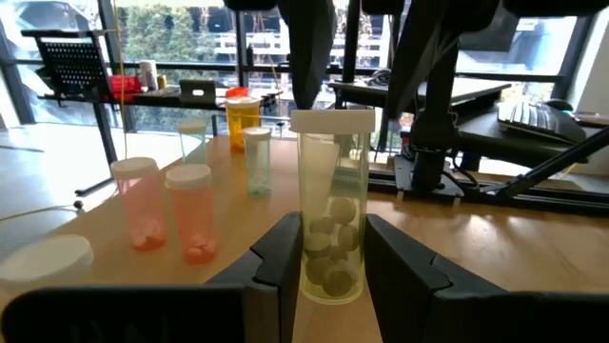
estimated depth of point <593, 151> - 2 ft
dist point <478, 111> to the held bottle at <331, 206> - 4 ft
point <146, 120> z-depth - 13 ft
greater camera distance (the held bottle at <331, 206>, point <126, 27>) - point <126, 27>
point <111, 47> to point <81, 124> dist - 5 ft
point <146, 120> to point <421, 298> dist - 14 ft
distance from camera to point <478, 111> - 3 ft
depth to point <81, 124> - 14 ft
